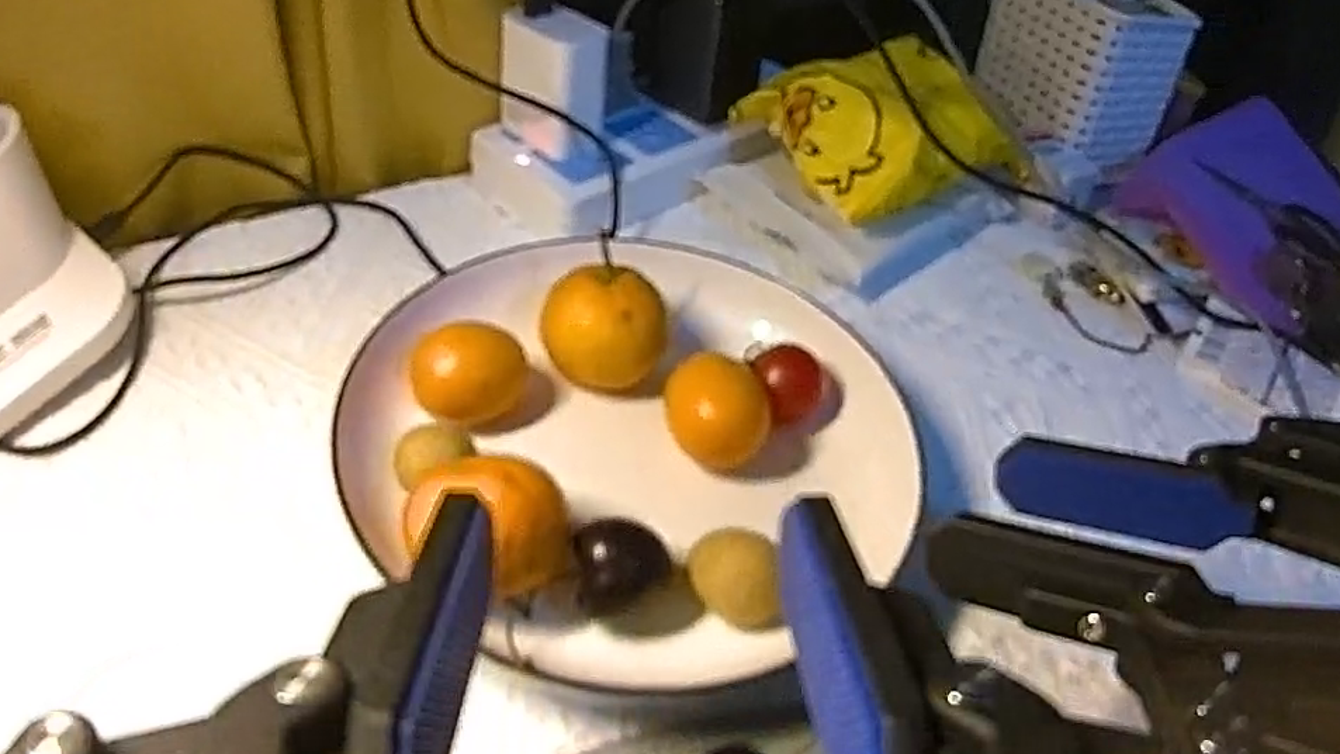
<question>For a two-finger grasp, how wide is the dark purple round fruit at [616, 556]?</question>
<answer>Around 1.0 in</answer>
